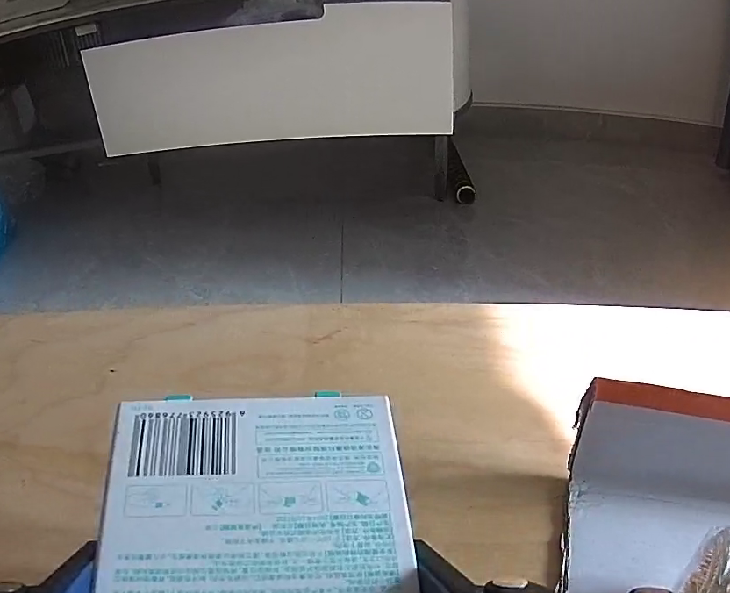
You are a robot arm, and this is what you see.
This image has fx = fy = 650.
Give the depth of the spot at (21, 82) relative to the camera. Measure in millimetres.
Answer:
1166 mm
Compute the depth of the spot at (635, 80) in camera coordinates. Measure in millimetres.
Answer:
1381 mm
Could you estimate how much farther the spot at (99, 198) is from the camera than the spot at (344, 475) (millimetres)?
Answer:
1188 mm
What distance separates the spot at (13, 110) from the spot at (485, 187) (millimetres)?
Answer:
950 mm
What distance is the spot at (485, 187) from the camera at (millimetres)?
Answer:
1273 mm
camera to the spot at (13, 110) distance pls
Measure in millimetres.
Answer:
1159 mm
